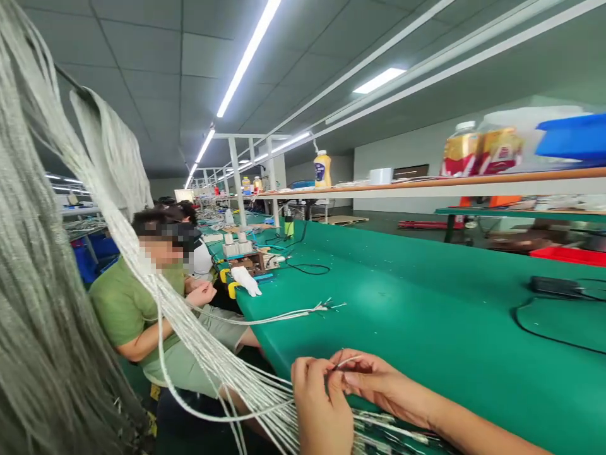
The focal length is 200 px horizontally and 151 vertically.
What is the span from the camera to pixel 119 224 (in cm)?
32.1

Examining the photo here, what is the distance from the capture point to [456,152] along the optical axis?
2.104 feet

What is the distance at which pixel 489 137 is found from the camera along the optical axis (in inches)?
24.05

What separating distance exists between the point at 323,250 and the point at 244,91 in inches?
107.30

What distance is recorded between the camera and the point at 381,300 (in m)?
0.663

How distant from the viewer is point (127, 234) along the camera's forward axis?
322 mm

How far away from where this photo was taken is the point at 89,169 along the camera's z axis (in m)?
0.300

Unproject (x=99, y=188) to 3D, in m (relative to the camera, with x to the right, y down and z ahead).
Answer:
(-0.398, -0.105, 0.308)

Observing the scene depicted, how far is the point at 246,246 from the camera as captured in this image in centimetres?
76.0

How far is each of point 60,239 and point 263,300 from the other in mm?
604

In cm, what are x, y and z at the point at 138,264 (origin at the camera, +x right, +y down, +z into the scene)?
(-31.3, 9.5, 31.8)

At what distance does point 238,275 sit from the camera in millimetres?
710

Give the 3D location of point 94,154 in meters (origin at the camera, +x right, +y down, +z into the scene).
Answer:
(-0.818, -0.392, 0.617)

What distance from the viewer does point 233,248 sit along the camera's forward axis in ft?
2.399
